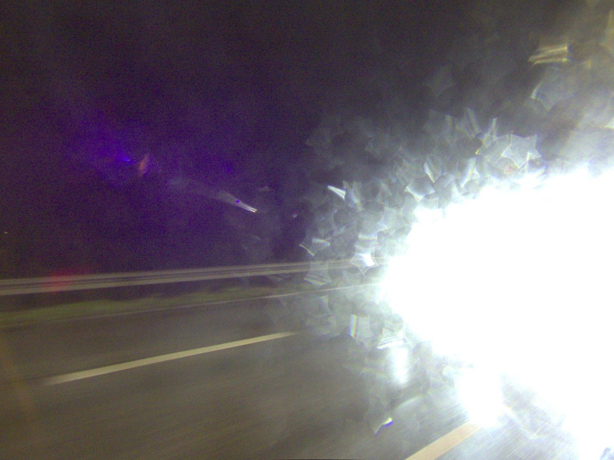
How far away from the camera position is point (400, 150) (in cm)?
3070

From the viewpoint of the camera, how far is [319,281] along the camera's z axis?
38.4ft

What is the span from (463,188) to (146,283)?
72.6ft

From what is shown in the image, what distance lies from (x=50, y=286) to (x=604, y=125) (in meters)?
52.3

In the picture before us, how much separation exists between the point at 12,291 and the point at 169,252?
695 cm

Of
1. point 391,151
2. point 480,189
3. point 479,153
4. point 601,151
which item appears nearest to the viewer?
point 479,153

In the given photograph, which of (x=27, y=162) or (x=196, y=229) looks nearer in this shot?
(x=196, y=229)

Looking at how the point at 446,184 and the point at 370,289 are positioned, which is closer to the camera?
the point at 370,289

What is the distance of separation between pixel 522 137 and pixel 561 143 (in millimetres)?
29383

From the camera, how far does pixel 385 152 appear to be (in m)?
26.9

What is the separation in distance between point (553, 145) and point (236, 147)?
3665 centimetres

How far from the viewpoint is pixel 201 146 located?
91.2 feet

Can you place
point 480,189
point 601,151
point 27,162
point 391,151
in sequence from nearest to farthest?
point 27,162, point 480,189, point 391,151, point 601,151

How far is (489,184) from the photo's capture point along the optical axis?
25.9 meters

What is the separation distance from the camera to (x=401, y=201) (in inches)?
818

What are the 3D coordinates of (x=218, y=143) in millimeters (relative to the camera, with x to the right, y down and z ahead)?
(-6765, -6363, 29386)

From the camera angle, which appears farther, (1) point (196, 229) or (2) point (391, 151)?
(2) point (391, 151)

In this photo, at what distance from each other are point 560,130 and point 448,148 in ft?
78.2

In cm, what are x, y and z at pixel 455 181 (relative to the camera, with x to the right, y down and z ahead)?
(851, -268, 2154)

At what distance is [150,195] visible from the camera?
26731mm

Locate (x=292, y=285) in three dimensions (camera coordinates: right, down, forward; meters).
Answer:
(-0.41, 1.54, 11.01)

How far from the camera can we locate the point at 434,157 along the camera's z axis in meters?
24.5

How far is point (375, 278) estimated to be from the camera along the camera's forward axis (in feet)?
41.4
